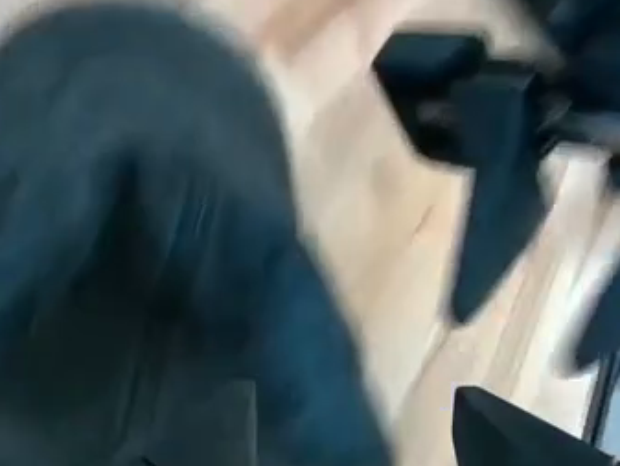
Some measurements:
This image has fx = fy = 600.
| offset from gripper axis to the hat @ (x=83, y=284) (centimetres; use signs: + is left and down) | 10.6, 2.2 |
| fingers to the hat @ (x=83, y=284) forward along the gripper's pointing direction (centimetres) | 14.4 |
